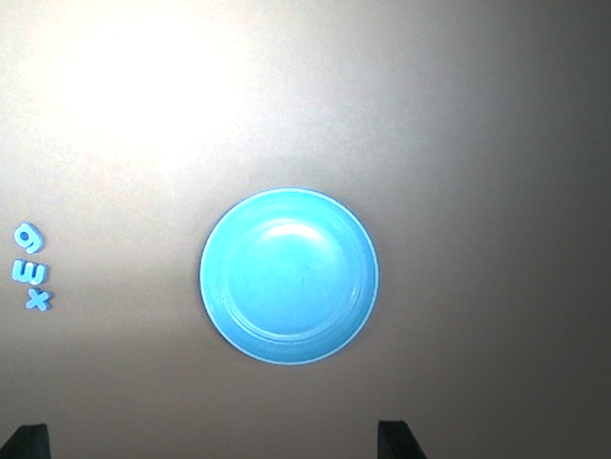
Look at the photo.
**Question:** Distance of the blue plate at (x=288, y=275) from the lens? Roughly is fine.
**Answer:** ~641 mm

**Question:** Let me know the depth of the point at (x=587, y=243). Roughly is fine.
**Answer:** ~662 mm

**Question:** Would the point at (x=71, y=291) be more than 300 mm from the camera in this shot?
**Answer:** yep

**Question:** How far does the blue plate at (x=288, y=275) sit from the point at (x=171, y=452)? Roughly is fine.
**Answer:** ~254 mm

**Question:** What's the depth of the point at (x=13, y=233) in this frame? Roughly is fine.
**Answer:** ~622 mm

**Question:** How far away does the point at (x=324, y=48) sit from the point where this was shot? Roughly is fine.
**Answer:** ~631 mm

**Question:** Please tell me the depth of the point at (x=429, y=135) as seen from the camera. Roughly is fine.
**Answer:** ~644 mm

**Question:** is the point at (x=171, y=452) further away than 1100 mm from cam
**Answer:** nope

